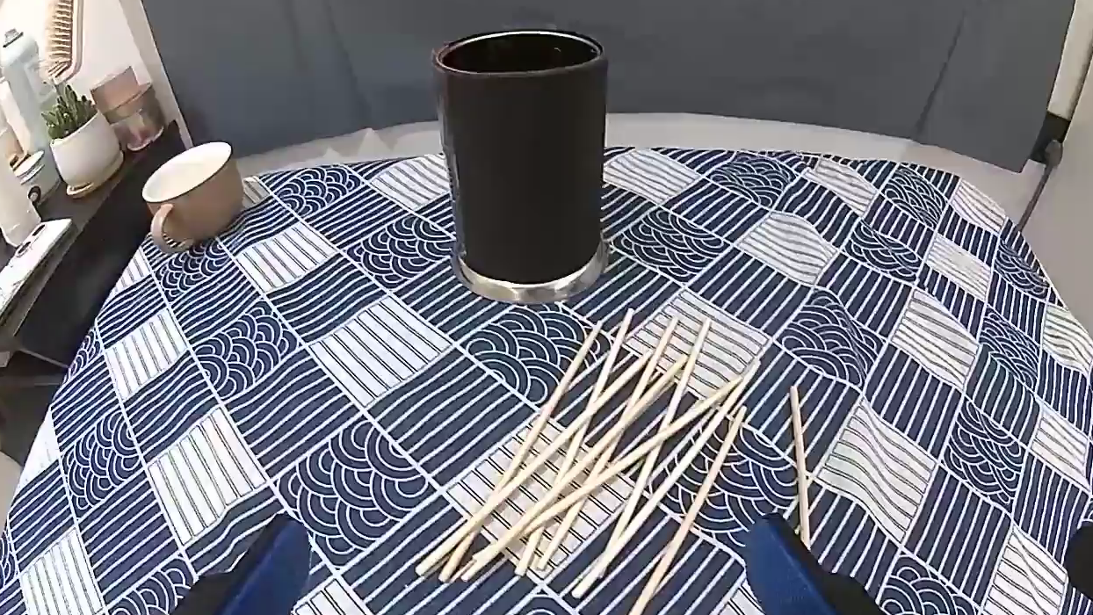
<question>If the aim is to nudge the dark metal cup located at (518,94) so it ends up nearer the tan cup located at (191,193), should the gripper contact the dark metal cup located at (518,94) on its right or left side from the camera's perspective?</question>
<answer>Right.</answer>
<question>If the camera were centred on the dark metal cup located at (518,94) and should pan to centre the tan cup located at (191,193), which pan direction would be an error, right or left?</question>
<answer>Right.</answer>
